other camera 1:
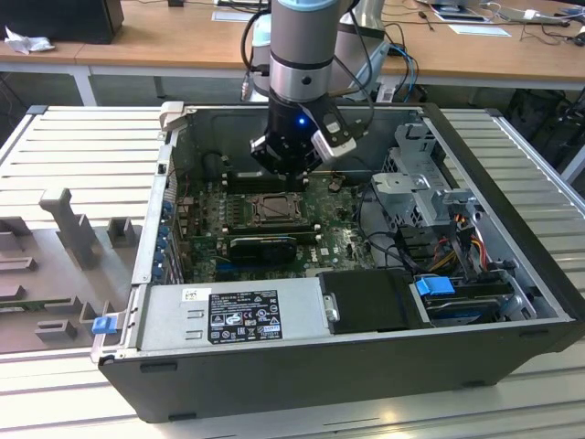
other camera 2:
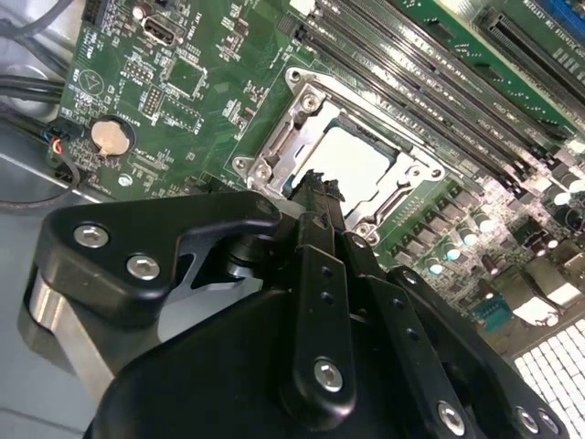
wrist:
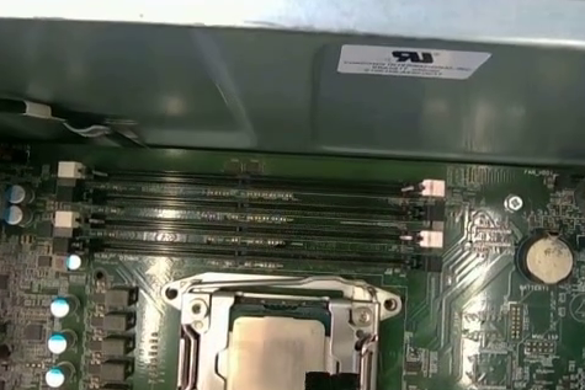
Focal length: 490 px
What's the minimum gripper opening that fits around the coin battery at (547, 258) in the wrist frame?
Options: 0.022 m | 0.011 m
0.022 m
